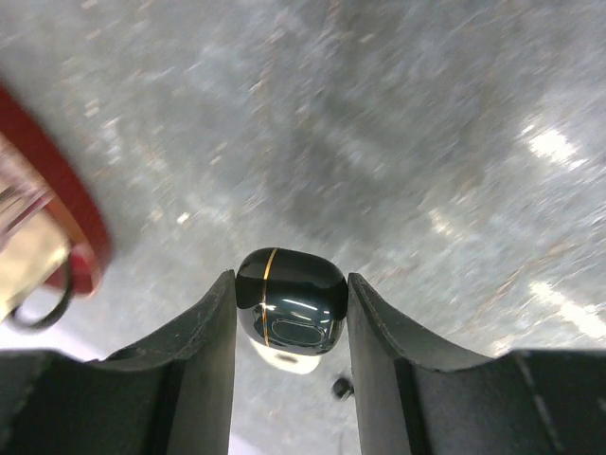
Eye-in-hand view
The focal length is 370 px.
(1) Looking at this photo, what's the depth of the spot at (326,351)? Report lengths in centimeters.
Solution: around 14.8 centimeters
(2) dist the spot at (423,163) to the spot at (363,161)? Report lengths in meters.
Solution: around 0.023 meters
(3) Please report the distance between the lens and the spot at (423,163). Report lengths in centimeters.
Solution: around 13.1 centimeters
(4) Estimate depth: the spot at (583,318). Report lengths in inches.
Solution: around 5.9 inches
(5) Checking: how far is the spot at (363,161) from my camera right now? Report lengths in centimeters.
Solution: around 14.1 centimeters
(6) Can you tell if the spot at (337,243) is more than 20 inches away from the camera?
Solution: nope
